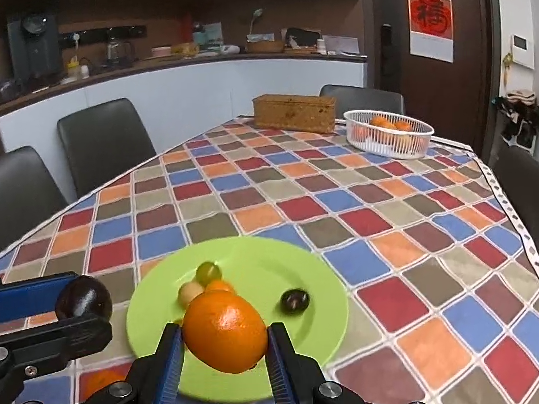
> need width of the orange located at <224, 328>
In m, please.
Roughly 0.034 m.
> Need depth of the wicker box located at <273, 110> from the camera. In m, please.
Close to 0.888 m.
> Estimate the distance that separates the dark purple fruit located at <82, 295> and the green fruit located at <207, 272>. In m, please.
My estimate is 0.218 m.
